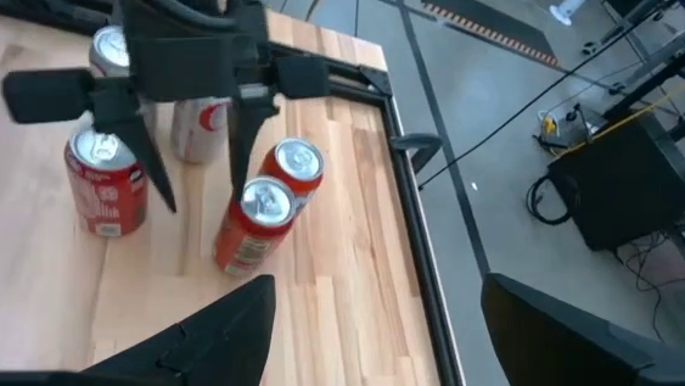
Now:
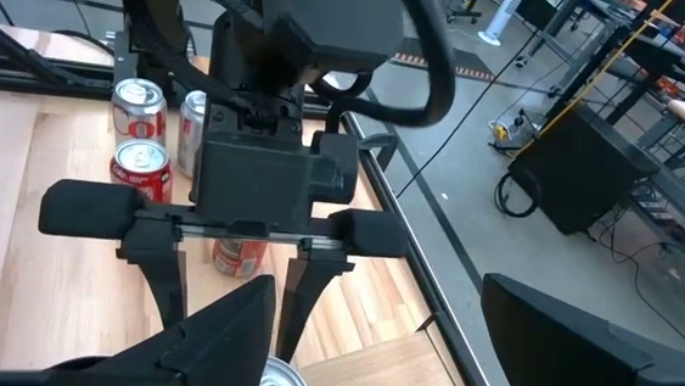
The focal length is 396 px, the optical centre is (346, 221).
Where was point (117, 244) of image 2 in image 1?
[75, 237]
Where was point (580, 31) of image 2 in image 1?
[664, 23]
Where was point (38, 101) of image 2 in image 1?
[13, 30]
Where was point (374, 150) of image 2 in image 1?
[410, 150]
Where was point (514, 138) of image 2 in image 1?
[562, 134]
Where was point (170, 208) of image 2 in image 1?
moved
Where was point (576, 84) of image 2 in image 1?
[646, 87]
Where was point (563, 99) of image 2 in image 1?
[628, 101]
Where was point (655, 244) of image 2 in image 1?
out of view
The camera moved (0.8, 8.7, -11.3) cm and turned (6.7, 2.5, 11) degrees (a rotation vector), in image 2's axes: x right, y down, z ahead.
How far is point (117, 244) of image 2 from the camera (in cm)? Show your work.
Match in image 1: (75, 237)
Lens distortion: small
With the camera's turn undone = (75, 237) rotated by (-6.7, -2.5, -11) degrees = (56, 341)
Shift in y = 341 - 244 = 97 px
Pixels from centre = 341 - 221 = 120 px
Depth = (focal length * move down - pixels from centre * move ahead) / shift = (396 * 8.7 - 120 * (-11.3)) / 97 = (3445.2 - (-1356)) / 97 = 4801.2 / 97 = 49.5 cm
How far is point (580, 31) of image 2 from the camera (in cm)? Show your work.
Match in image 1: (664, 23)
Lens distortion: small
With the camera's turn undone = (664, 23) rotated by (-6.7, -2.5, -11) degrees = (585, 33)
Shift in x = 585 - 580 = 5 px, too small to triangulate
Depth by eye ≈ 470.3 cm
